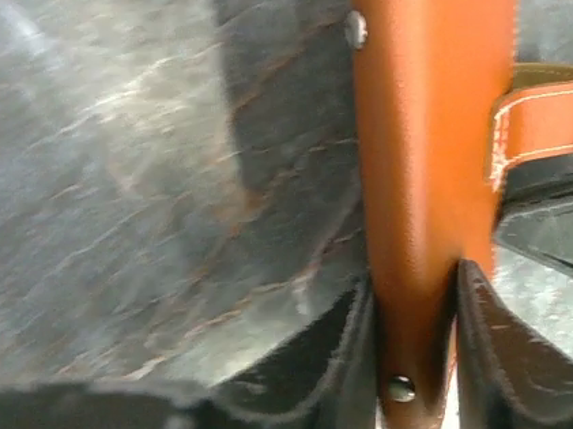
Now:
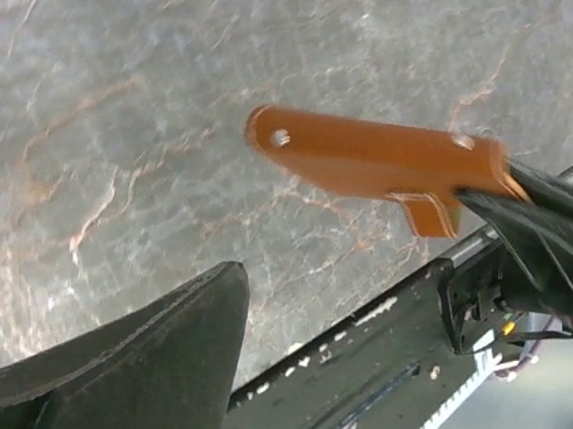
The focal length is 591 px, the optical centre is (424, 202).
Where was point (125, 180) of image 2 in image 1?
hidden
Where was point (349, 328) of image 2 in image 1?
out of view
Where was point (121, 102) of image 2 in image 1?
hidden
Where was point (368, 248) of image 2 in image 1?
out of view
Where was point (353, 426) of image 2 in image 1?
out of view
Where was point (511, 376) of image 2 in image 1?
out of view
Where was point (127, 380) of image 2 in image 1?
on the gripper
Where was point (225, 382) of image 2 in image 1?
on the gripper
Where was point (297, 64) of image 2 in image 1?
out of view
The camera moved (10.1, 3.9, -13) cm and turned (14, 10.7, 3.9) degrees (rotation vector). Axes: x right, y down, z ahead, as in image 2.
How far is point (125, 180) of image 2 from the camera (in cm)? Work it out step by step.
Same point in image 1: hidden, so can't triangulate
Estimated depth ~ 27.6 cm
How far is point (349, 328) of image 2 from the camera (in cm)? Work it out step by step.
Same point in image 1: out of view, so can't triangulate
Estimated depth ~ 40.4 cm
